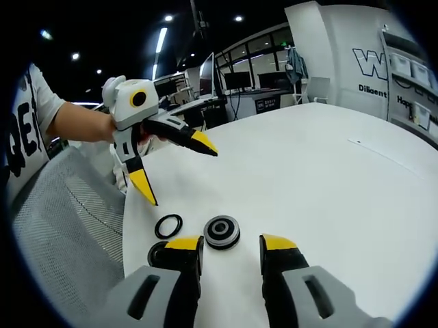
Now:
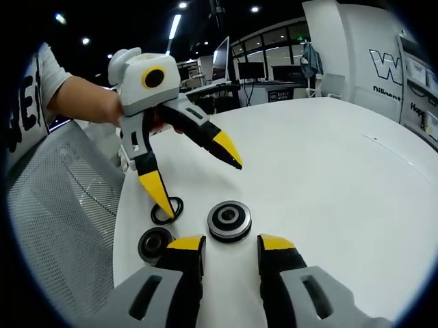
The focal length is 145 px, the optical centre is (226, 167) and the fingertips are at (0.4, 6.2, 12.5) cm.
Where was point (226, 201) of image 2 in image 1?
[219, 216]
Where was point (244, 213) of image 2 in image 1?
[233, 225]
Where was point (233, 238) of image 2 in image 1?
[225, 245]
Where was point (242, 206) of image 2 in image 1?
[232, 219]
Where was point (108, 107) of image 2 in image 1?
[102, 127]
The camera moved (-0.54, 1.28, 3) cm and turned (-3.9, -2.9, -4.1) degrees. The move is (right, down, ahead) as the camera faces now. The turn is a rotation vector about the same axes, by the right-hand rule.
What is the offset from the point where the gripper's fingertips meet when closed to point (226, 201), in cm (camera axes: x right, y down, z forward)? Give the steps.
Same point in image 1: (219, 216)
Lens distortion: small
Without the rotation = (219, 216) rotated by (3.9, 2.9, 4.1) degrees = (223, 205)
Disparity in y = 205 - 201 = 4 px, too small to triangulate
Depth by eye ~ 14.9 cm
Right of the camera = (x - centre x) * depth / focal length = (226 - 226) * 14.9 / 145 = 0.0 cm
Down from the camera = (y - centre y) * depth / focal length = (201 - 167) * 14.9 / 145 = 3.5 cm
From the fingertips = (right, down, depth) - fingertips = (0.0, 3.5, 14.9) - (0.4, 6.2, 12.5) = (-0.4, -2.7, 2.4) cm
Is that point where the fingertips would close? no
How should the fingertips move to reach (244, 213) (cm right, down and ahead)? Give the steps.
Same point in image 1: (233, 225)
Lens distortion: small
Without the rotation = (233, 225) rotated by (3.9, 2.9, 4.1) degrees = (236, 215)
Disparity in x = 236 - 244 = -8 px, too small to triangulate
Depth by eye ~ 13.3 cm
Right of the camera ~ 1.8 cm
Down from the camera ~ 4.4 cm
From the fingertips = (right, down, depth) - fingertips = (1.8, 4.4, 13.3) - (0.4, 6.2, 12.5) = (1.4, -1.8, 0.8) cm
Is that point where the fingertips would close? maybe
